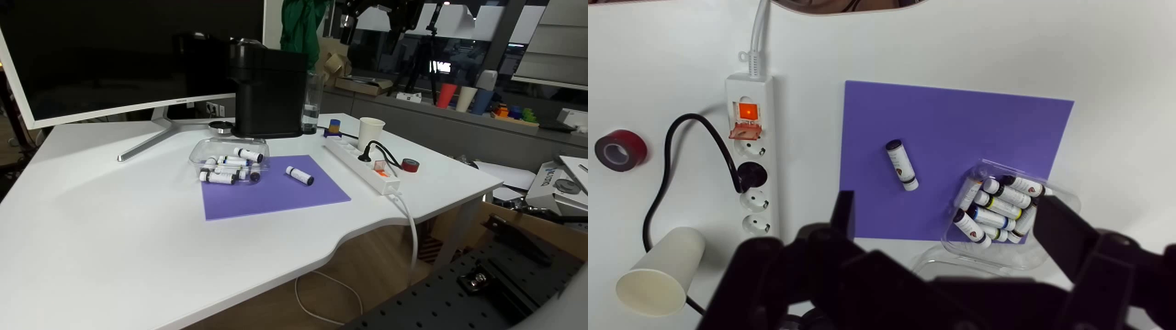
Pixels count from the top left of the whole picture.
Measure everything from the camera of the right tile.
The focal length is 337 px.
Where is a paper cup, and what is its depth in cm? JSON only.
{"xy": [663, 271], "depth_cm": 47.7}
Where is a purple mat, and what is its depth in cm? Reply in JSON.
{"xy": [937, 120], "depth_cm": 48.3}
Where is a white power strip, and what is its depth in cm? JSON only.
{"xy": [753, 156], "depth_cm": 45.3}
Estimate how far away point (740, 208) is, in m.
0.490
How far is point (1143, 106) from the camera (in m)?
0.505
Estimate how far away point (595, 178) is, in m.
0.496
